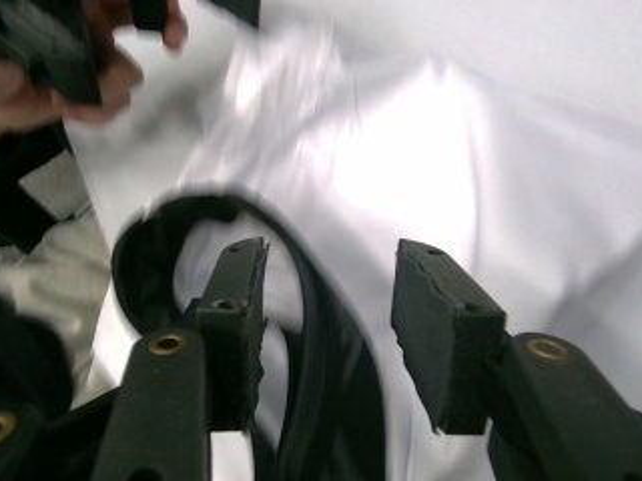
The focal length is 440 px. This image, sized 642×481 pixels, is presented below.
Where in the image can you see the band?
[193,207]

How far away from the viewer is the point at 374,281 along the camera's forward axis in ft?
0.609

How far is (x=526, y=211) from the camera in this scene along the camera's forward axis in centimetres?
17.5

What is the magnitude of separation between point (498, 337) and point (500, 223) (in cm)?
11.3

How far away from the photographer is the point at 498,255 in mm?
171

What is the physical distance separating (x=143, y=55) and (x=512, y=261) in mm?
323

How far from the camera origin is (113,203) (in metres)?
0.282

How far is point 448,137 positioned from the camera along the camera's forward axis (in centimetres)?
20.3

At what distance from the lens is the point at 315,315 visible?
0.150 m

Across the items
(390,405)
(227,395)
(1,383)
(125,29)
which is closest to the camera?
(227,395)

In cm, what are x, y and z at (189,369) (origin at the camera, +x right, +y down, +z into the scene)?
(-1.9, 1.9, 6.2)

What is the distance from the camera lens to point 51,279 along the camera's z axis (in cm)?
35.7

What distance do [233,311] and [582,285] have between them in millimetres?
134

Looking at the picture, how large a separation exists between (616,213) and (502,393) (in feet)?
0.406

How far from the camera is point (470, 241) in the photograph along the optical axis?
17.8 cm

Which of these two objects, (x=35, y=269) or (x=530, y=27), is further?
(x=35, y=269)

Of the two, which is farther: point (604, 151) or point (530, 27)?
point (530, 27)

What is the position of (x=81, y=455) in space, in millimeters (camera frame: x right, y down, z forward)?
(-35, 31, 60)
